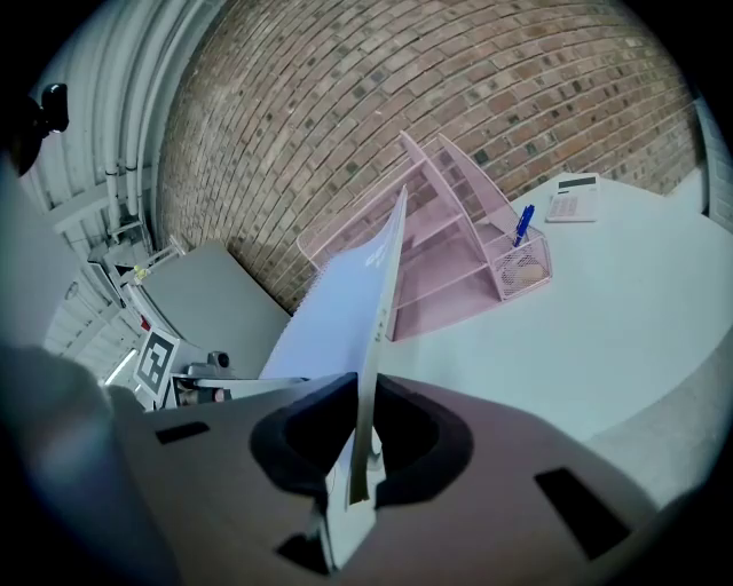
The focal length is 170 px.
Q: Please identify which of pixel [485, 148] and pixel [477, 240] is nearest the camera.
1. pixel [485, 148]
2. pixel [477, 240]
A: 2
Q: Based on this photo, what's the distance between pixel [513, 251] and pixel [456, 207]?
1. 82 mm
2. 41 mm
3. 58 mm
4. 116 mm
A: 4
Q: is the camera less than 200 mm away from pixel [448, 157]
1. No
2. Yes
A: 1
Q: What's the distance to pixel [472, 342] from the camera position?
1. 154 mm
2. 235 mm
A: 2
Q: Compared to pixel [513, 251], how much farther from the lens is pixel [446, 255]?
1. 143 mm
2. 520 mm
3. 75 mm
4. 273 mm
A: 3
Q: In this picture, how far from the camera is pixel [456, 207]?
1. 189 mm
2. 329 mm
3. 63 mm
4. 109 mm
A: 1
Q: distance pixel [446, 255] and pixel [477, 240]
1. 38 mm
2. 19 mm
3. 79 mm
A: 3
